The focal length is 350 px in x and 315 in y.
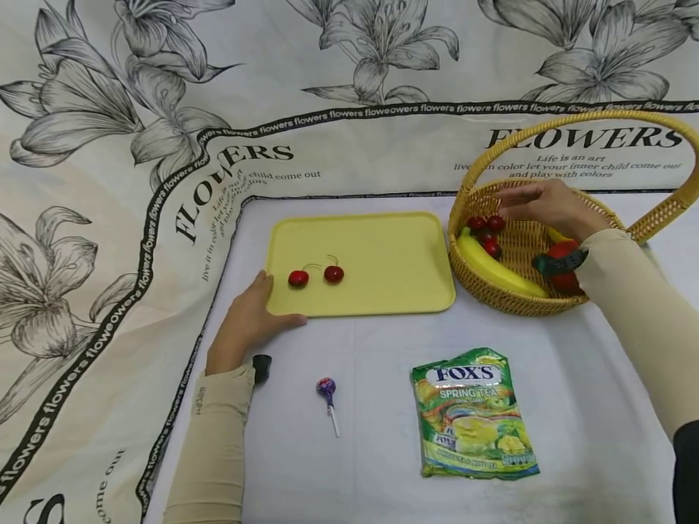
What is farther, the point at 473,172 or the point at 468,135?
the point at 468,135

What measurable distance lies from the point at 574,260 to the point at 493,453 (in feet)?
0.892

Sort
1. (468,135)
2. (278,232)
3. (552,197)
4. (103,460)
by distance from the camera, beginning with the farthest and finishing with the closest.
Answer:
(278,232) > (468,135) > (552,197) > (103,460)

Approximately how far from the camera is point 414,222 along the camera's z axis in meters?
0.627

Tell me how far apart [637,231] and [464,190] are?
0.837ft

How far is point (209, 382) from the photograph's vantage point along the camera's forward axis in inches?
16.35

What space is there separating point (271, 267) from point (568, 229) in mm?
445

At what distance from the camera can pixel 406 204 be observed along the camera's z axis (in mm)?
678

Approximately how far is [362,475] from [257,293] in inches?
11.55

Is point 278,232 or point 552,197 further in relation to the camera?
point 278,232

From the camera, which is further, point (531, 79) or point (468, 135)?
point (468, 135)

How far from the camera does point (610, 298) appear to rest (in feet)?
1.213

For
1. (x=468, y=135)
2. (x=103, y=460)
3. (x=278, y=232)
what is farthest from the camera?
(x=278, y=232)

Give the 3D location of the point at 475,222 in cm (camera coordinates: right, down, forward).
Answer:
(21.3, -7.3, 58.8)

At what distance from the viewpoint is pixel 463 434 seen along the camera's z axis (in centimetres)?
41.6

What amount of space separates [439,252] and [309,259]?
0.221 m

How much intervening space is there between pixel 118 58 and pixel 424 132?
1.343 ft

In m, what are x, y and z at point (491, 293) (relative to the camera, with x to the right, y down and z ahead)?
(0.198, 0.049, 0.485)

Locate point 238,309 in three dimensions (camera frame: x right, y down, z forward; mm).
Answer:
(-154, 73, 492)

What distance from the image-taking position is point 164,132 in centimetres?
41.3

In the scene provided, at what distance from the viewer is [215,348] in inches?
17.78

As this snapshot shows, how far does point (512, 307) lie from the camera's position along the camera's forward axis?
1.610 feet

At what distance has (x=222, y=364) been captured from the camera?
1.436ft
